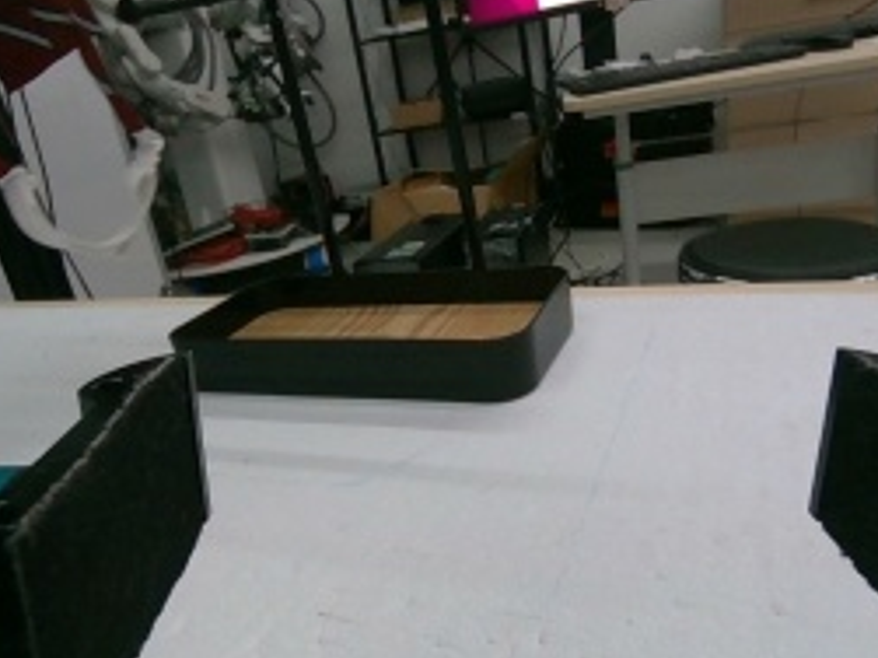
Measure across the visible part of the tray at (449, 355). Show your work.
True span ≈ 19.7 cm
Opposite edges: (176, 348), (568, 332)
Span in the image = √((568 − 176)² + (348 − 332)²) = 392 px
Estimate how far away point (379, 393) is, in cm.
35.4
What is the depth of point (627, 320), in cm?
39.2
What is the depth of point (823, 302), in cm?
36.9
